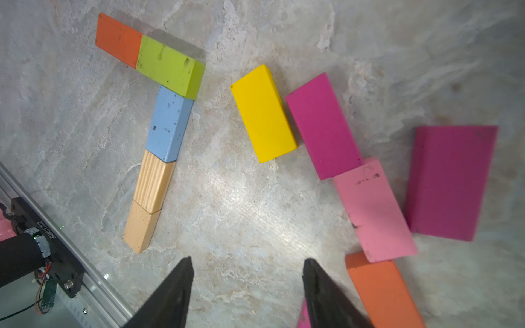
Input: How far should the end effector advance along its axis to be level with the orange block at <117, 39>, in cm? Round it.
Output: 14 centimeters
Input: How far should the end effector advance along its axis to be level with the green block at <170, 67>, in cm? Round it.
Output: 11 centimeters
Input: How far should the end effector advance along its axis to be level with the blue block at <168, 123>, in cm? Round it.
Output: 10 centimeters
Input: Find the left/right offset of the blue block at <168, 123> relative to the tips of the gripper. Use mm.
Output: 77 millimeters left
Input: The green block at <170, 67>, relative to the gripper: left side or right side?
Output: Left
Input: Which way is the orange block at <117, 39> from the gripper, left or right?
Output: Left
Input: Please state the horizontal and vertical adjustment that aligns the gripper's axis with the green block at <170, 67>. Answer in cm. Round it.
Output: 7 centimeters left / 9 centimeters up
